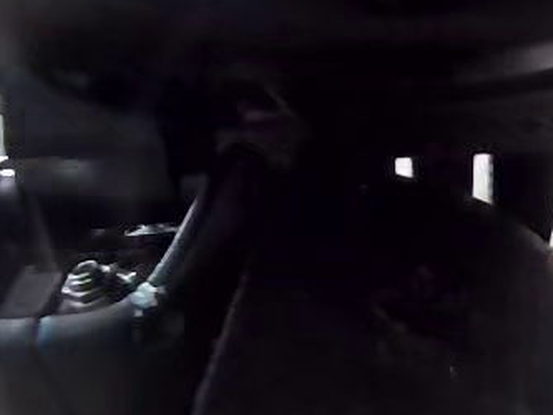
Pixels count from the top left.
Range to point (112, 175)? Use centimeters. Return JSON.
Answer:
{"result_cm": 7.2}
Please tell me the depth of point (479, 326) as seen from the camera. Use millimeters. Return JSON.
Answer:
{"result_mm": 62}
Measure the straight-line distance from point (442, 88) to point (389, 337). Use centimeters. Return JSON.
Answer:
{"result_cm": 3.1}
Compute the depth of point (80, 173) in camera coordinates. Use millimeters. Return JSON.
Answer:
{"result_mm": 72}
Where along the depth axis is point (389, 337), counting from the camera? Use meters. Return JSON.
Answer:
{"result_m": 0.059}
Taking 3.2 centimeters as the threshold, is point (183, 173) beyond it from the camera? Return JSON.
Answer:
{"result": true}
